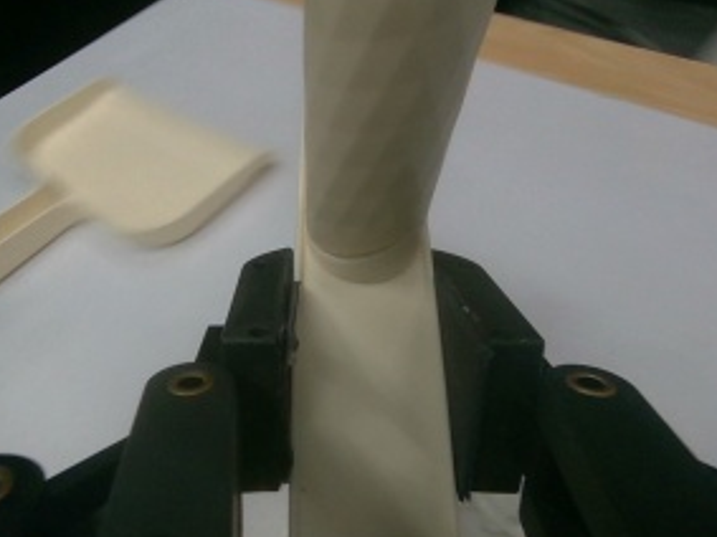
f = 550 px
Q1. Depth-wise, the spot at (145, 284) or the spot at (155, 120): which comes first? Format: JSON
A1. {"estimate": "spot at (145, 284)"}

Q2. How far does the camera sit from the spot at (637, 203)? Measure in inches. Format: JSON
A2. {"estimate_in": 12.1}

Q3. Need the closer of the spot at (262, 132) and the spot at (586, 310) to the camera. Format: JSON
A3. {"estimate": "spot at (586, 310)"}

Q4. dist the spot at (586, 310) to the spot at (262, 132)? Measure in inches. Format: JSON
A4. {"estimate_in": 9.0}

